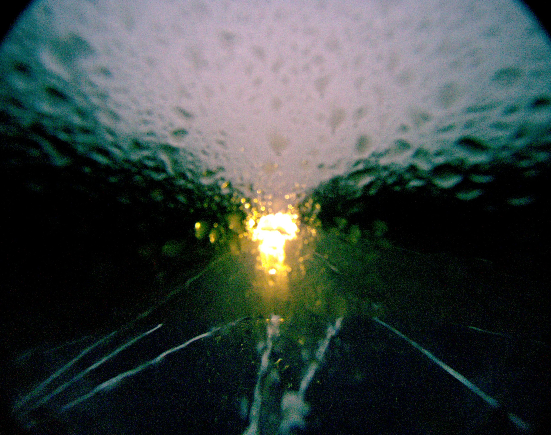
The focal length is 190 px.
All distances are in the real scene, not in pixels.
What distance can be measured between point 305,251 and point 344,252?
178cm

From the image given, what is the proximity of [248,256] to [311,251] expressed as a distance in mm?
2956

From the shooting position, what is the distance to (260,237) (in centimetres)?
278

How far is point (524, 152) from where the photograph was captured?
8329 mm

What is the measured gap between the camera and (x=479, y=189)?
1021 centimetres

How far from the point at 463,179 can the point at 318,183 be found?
50.9 m

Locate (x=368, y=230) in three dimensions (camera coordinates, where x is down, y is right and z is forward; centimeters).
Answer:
(109, 893, 1876)

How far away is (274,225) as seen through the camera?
23934 mm

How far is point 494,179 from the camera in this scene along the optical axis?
31.7ft

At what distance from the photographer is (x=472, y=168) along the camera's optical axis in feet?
33.9

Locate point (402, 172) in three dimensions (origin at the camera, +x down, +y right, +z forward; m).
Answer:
(-4.36, 11.55, 17.76)

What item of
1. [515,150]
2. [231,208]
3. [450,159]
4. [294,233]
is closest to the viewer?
[515,150]

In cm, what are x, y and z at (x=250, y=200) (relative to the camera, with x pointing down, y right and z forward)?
(-642, -893, 6633)

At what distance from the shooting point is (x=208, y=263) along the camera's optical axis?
7693mm

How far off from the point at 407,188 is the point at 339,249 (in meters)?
10.2

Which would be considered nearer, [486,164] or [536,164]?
[536,164]

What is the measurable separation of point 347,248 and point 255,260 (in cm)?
490

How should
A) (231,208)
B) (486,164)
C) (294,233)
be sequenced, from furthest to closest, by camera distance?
1. (231,208)
2. (294,233)
3. (486,164)

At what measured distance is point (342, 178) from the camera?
41272 millimetres

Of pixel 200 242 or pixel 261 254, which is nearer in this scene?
pixel 261 254

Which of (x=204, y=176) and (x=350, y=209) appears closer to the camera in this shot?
(x=350, y=209)

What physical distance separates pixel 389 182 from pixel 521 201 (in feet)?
37.2

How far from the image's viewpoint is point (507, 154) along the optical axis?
9.46 m
